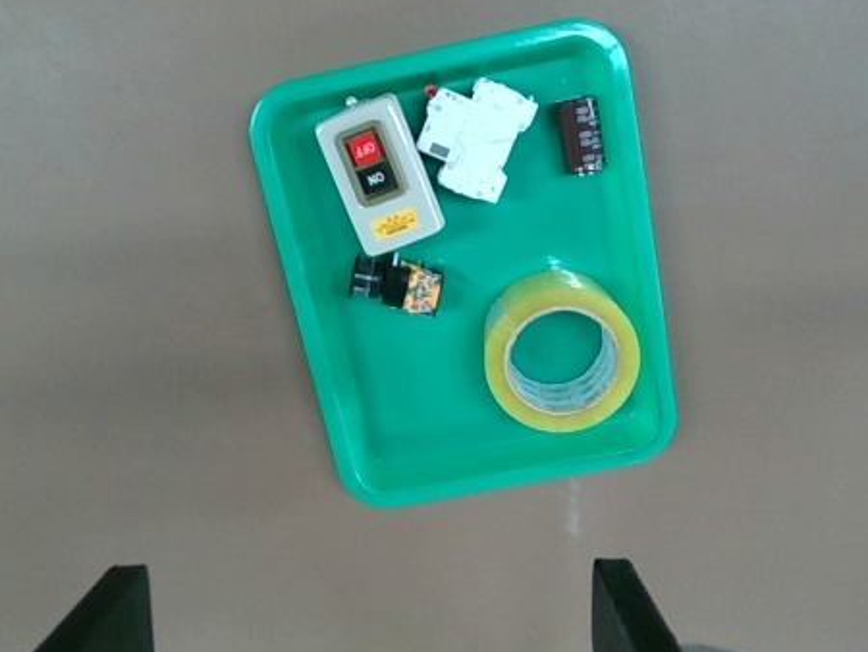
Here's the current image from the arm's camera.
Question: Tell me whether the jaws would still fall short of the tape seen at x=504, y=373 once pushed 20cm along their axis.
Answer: yes

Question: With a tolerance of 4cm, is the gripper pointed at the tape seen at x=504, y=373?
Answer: no

